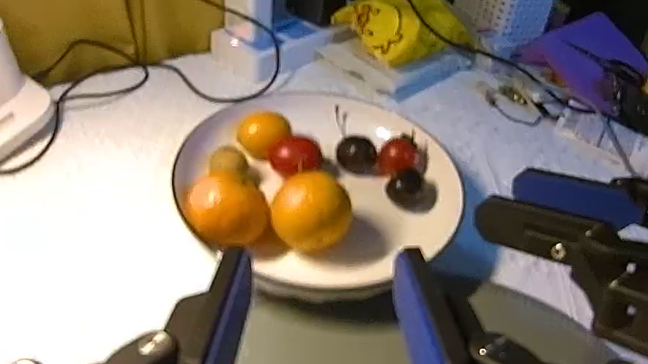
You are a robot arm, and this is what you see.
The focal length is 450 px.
With the red tomato @ [291, 156] as the reference, is the orange fruit @ [312, 216] down or up on screen?
Answer:
down
What displacement of the white bowl @ [356, 269], in camera-frame left/right, up/down and forward/back, would make it coincide with the red tomato @ [291, 156]? (Unit: inches) Count right and up and forward as positive.
Answer:
(-1.5, +2.4, +1.6)
Would a finger opening of 1 inch be too small for the orange fruit @ [312, 216]? (yes/no)
Answer:
Yes
